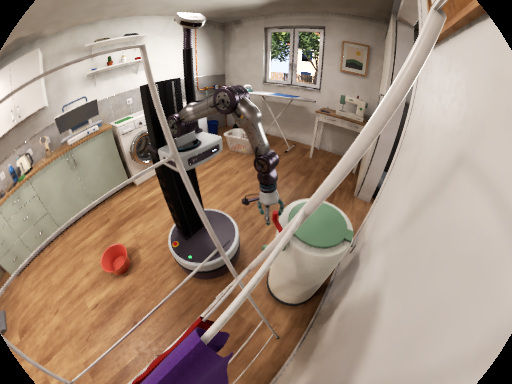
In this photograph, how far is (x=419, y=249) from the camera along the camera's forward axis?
9.36 inches

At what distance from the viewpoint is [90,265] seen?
3.351ft

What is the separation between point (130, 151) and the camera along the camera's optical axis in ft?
5.583

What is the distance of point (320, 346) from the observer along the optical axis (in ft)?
1.504

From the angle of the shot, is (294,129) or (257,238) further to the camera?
(294,129)

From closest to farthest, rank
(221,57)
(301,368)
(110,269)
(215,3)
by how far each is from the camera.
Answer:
(301,368) < (110,269) < (215,3) < (221,57)

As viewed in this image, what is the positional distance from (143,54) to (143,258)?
147.6cm

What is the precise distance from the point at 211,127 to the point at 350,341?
11.557ft

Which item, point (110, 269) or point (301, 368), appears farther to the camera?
point (110, 269)

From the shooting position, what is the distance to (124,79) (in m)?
1.632

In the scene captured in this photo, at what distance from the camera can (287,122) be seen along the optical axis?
3041 millimetres

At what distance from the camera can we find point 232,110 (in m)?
0.456

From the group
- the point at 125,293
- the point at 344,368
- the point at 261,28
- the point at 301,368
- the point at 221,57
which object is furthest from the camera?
the point at 221,57

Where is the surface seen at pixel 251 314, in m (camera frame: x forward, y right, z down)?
(0.939, -0.029, 0.783)

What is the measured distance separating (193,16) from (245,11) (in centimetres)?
259.9

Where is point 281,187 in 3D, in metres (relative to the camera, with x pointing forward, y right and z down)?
(2.004, 0.292, -0.052)

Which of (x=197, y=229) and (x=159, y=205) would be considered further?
(x=159, y=205)

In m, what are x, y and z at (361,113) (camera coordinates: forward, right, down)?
(1.923, 1.426, -1.061)

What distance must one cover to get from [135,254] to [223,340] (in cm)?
145.9

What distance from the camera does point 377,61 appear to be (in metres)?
1.595

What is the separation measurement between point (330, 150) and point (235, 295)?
2701mm

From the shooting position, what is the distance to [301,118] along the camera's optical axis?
2844mm

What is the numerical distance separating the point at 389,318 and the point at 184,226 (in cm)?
111.7
